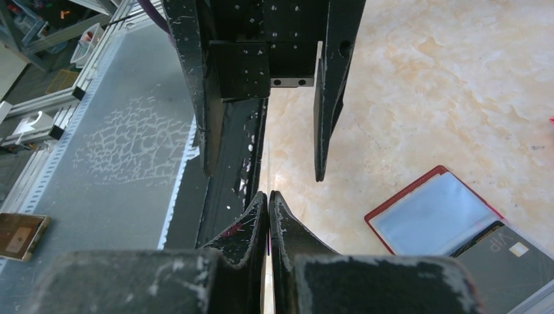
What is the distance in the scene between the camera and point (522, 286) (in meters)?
0.221

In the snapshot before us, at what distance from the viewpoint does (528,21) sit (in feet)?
1.167

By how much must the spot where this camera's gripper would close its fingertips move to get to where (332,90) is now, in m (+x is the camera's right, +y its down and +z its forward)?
(0.037, -0.062, 0.021)

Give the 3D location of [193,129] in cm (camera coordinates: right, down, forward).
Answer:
(-14.7, -5.2, 49.2)

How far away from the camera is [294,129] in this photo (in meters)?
0.414

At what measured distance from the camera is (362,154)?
1.160 feet

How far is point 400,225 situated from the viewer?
11.26 inches

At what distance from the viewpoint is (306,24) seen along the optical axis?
182 mm

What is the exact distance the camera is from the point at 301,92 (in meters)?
0.446

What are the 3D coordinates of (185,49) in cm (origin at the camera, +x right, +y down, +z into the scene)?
(-5.5, -6.5, 16.7)

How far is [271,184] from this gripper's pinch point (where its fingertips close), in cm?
23.4

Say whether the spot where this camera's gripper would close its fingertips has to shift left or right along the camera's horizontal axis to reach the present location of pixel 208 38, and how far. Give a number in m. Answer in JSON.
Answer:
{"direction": "left", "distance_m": 0.041}

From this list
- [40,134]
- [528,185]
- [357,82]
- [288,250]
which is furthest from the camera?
[40,134]

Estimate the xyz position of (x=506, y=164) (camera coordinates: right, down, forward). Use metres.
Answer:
(0.235, 0.006, 0.286)

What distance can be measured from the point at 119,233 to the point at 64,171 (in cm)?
26.4

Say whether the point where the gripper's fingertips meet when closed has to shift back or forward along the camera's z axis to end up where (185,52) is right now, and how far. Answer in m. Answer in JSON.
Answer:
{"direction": "forward", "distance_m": 0.018}

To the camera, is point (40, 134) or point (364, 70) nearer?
point (364, 70)

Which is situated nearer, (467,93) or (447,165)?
(447,165)

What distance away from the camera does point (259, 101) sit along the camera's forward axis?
470 mm

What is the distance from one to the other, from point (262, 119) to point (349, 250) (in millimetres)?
239

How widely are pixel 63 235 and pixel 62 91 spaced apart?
1.415 ft

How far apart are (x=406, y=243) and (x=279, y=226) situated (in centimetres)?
22.6

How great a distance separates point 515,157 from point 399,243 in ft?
0.493

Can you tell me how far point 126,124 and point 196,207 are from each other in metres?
0.296

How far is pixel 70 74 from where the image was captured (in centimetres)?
293.7

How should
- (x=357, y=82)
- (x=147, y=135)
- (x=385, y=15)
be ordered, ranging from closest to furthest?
(x=357, y=82) < (x=385, y=15) < (x=147, y=135)
